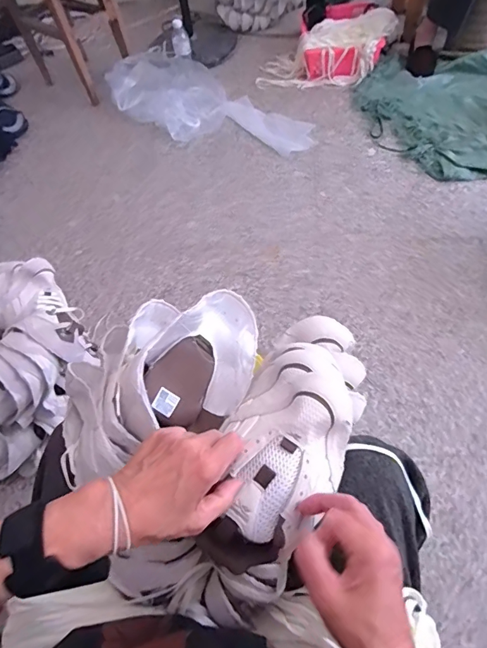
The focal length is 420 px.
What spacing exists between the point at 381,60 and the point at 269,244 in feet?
3.14

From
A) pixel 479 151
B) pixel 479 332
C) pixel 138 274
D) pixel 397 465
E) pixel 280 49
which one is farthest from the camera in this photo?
pixel 280 49

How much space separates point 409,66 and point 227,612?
181.5 cm

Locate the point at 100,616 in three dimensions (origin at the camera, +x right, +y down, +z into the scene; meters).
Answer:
(-0.150, 0.307, 0.444)

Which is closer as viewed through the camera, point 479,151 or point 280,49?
point 479,151

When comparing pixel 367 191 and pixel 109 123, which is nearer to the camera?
pixel 367 191

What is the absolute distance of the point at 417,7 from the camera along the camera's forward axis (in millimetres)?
1581

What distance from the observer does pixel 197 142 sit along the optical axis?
147.1 centimetres

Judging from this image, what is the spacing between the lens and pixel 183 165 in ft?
4.67

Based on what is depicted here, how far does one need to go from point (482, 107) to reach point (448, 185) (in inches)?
15.83

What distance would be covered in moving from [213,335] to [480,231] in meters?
0.98

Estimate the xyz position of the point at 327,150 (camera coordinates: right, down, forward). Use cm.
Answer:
(28.2, -58.5, 142.3)

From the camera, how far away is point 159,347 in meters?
0.48

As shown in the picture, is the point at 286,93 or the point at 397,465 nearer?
the point at 397,465

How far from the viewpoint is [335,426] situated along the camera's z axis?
427 millimetres

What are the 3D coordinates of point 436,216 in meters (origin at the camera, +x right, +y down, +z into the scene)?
(0.556, -0.312, 1.221)

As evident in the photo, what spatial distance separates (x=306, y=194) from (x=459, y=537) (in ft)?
3.23

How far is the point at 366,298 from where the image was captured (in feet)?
3.62

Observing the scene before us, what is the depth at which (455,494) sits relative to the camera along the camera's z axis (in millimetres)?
841

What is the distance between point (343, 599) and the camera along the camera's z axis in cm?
30.7

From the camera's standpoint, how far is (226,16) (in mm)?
1790

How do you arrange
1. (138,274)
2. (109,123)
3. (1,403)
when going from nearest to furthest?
(1,403) → (138,274) → (109,123)

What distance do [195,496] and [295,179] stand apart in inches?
47.24
